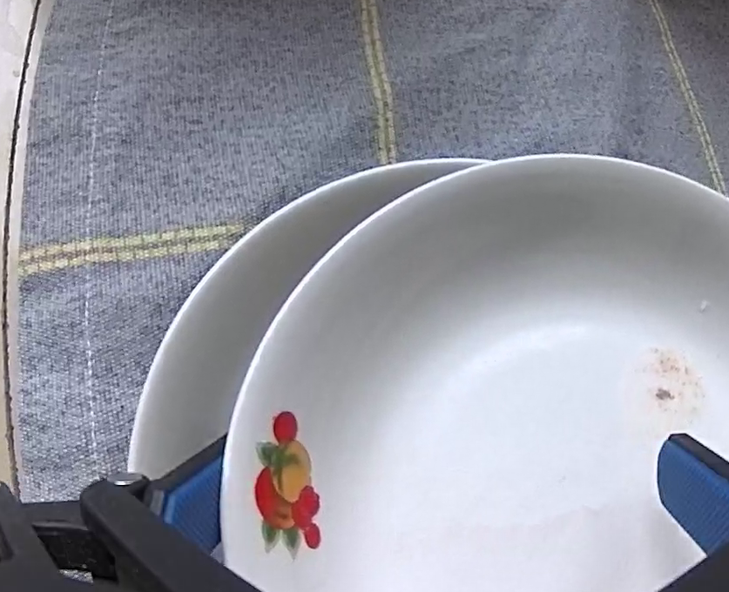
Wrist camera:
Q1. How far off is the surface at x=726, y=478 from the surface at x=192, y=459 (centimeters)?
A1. 10.2 cm.

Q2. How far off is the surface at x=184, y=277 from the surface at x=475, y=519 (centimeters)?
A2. 10.2 cm.

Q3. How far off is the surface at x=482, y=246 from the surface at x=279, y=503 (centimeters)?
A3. 7.6 cm.

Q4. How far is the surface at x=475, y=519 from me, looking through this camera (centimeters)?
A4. 14.6 cm.

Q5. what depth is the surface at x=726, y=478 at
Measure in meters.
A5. 0.101 m.

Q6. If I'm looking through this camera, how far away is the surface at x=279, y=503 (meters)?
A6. 0.131 m.

